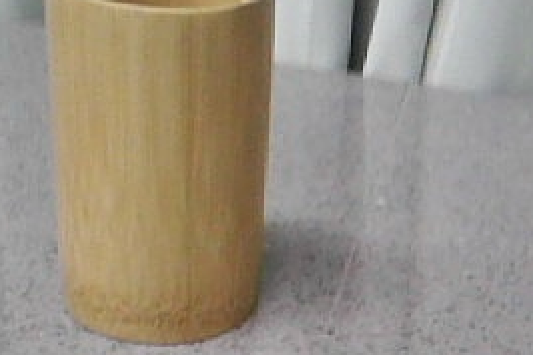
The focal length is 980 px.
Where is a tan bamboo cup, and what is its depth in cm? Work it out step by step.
Pixel: (159, 145)
Edge pixels: (55, 146), (267, 146)
Size in the image = 267 - 55 = 212 px
True size ~ 7.7 cm
Distance = focal length * true size / size in the image = 980 * 7.7 / 212 = 35.6 cm
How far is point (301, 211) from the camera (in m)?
0.495
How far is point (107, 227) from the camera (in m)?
0.350
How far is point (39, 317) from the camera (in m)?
0.384
